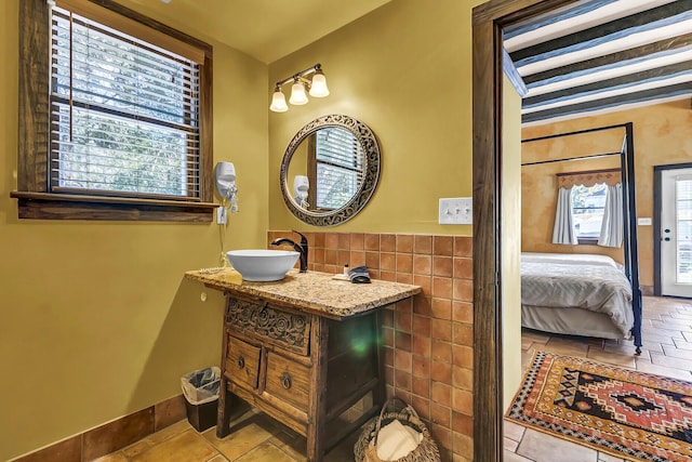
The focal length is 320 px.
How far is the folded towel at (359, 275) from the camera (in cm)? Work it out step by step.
Edge pixels: (347, 275), (369, 275)
Real size ≈ 11.4 cm
Size in the image = 369 − 347 = 22 px
Depth = focal length × real size ÷ size in the image = 320 × 11.4 ÷ 22 = 165.8 cm
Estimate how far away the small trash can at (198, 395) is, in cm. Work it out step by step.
Edge pixels: (201, 368), (201, 432)
Real size ≈ 36.2 cm
Size in the image = 432 − 368 = 64 px
Depth = focal length × real size ÷ size in the image = 320 × 36.2 ÷ 64 = 181.0 cm
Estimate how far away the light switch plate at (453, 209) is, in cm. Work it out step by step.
Edge pixels: (438, 211), (472, 211)
Real size ≈ 15.7 cm
Size in the image = 472 − 438 = 34 px
Depth = focal length × real size ÷ size in the image = 320 × 15.7 ÷ 34 = 147.8 cm
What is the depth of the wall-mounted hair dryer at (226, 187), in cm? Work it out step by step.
Edge pixels: (226, 161), (231, 212)
Real size ≈ 32.2 cm
Size in the image = √((231 − 226)² + (212 − 161)²) = 51 px
Depth = focal length × real size ÷ size in the image = 320 × 32.2 ÷ 51 = 202.0 cm
